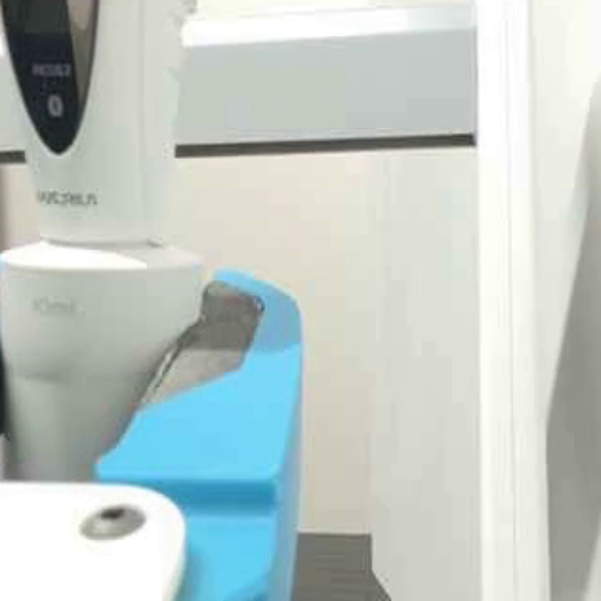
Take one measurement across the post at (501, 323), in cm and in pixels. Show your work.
True size ≈ 1.8 cm
Opposite edges: (479, 323), (537, 323)
Size in pixels = 537 − 479 = 58 px
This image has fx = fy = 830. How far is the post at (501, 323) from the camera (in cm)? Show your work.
Depth = focal length × true size ÷ size in pixels = 830 × 1.8 ÷ 58 = 25.8 cm
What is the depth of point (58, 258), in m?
0.108
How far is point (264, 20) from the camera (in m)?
0.305
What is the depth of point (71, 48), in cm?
10.4
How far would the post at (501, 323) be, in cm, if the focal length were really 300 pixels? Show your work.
Depth = focal length × true size ÷ size in pixels = 300 × 1.8 ÷ 58 = 9.3 cm
